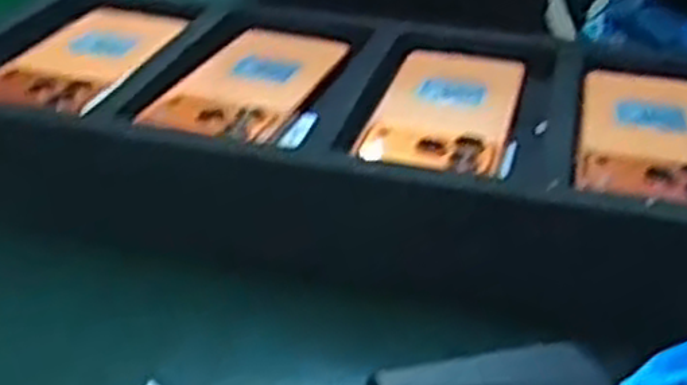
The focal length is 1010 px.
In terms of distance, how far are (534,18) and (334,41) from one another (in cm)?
21.2

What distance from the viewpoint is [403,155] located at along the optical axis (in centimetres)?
52.7

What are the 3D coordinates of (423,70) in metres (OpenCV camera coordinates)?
(0.049, -0.075, 0.622)

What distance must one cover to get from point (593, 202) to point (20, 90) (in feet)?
1.060

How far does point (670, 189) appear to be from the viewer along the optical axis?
19.74 inches

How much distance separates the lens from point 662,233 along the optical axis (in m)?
0.439

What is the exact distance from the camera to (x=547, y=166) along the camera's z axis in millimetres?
509

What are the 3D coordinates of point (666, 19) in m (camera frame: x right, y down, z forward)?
(0.290, -0.157, 0.918)

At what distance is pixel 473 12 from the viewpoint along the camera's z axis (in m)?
0.784

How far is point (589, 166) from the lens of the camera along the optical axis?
1.717 ft

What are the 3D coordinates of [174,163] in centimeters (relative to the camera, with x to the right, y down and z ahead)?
(-8.1, -1.4, 48.1)

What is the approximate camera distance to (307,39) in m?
0.651

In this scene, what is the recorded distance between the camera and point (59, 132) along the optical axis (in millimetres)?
509

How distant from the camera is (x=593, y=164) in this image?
52.4 centimetres
